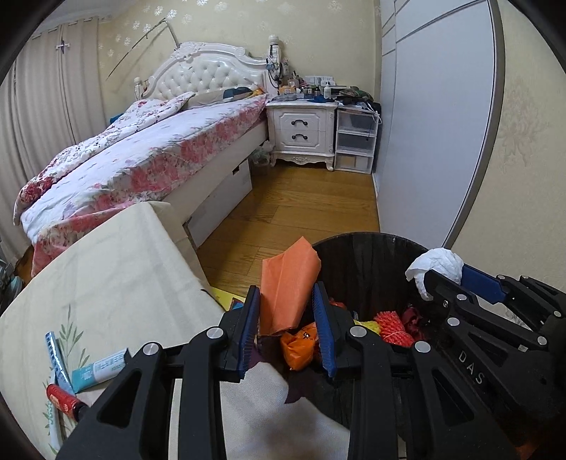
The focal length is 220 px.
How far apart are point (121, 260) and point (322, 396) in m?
0.266

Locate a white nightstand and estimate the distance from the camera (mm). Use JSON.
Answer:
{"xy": [301, 131], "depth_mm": 1509}

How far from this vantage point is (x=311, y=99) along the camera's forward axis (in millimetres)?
1427

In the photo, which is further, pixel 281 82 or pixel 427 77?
pixel 281 82

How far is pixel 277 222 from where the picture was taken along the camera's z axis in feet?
4.034

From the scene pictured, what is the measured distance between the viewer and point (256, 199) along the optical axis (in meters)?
1.414

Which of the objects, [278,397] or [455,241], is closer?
[278,397]

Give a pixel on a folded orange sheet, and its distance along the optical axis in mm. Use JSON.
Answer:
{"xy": [288, 283], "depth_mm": 118}

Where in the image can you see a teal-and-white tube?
[103,368]

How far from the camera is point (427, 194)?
1.708 ft

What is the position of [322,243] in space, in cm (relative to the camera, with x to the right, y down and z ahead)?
(5.1, 0.7, 30.4)

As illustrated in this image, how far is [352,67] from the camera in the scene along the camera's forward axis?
4.510ft

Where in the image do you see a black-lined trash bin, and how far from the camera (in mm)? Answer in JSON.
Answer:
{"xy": [371, 254], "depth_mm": 305}

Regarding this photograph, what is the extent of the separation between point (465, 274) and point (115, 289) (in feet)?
1.049

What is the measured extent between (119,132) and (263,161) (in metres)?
1.100

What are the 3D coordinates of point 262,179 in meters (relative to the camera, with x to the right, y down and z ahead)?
(-0.182, -0.449, 1.616)

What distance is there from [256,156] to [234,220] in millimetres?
549

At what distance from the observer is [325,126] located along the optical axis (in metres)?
1.451

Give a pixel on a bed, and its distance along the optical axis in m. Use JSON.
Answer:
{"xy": [142, 159], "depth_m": 0.588}

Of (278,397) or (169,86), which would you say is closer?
(278,397)

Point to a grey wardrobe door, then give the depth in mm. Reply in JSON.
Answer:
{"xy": [435, 124], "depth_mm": 433}

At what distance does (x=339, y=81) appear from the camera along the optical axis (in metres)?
1.497

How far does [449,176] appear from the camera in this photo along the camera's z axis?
37.8 centimetres
